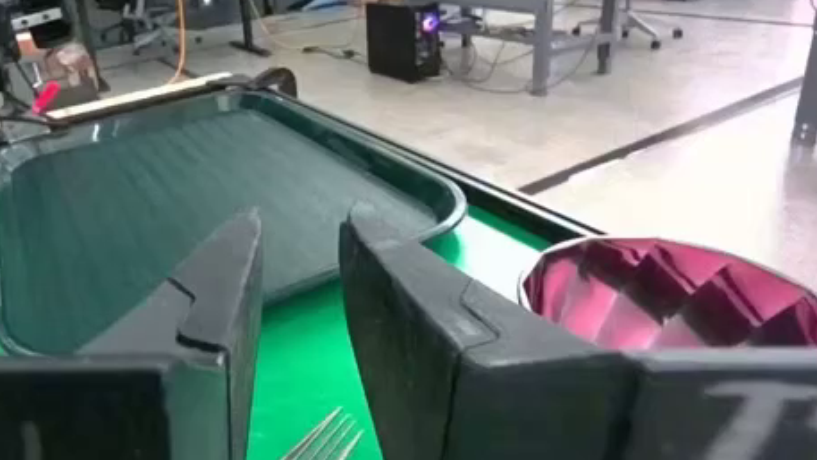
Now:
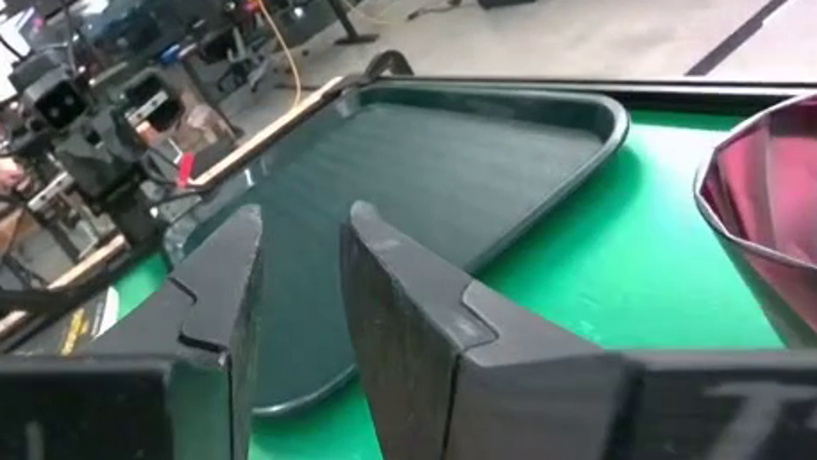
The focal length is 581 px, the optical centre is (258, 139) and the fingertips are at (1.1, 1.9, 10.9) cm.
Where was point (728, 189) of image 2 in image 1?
[541, 290]
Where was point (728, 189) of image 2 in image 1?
[541, 290]
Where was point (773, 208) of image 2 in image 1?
[561, 319]
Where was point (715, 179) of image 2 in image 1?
[536, 277]
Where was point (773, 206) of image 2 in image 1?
[562, 318]
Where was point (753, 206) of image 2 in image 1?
[551, 312]
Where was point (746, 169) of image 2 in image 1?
[559, 278]
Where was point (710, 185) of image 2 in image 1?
[531, 279]
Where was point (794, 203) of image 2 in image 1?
[576, 318]
